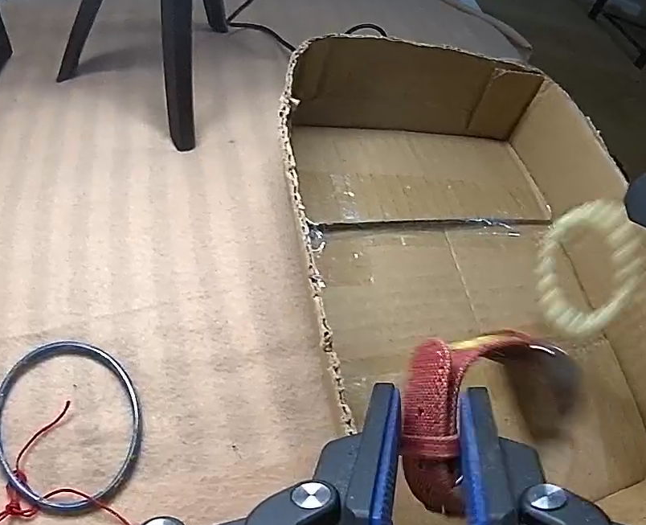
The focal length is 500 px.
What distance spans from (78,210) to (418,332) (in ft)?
0.604

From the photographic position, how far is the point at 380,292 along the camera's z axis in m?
0.233

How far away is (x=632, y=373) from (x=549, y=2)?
5.749 feet

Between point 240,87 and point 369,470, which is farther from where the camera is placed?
point 240,87

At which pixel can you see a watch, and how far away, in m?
[440,404], 0.113 m

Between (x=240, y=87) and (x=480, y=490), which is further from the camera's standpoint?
(x=240, y=87)

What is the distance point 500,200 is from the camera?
283 millimetres

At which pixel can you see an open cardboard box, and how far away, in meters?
(492, 106), 0.300 meters

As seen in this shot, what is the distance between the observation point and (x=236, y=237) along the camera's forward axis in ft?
0.805

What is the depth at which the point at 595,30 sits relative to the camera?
1.455m

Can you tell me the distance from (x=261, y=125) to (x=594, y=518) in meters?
0.279

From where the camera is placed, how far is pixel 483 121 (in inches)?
12.17

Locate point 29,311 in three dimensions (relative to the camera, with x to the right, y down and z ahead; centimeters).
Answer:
(-13.9, 2.1, 20.1)

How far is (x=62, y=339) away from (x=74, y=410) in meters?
0.033

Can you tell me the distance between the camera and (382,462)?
0.293 ft

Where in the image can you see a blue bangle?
(67, 424)

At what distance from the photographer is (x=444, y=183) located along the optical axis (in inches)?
11.10

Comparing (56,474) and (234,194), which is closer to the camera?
(56,474)

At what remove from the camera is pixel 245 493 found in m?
0.175

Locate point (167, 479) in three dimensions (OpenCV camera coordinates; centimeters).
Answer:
(-6.4, 8.2, 17.3)
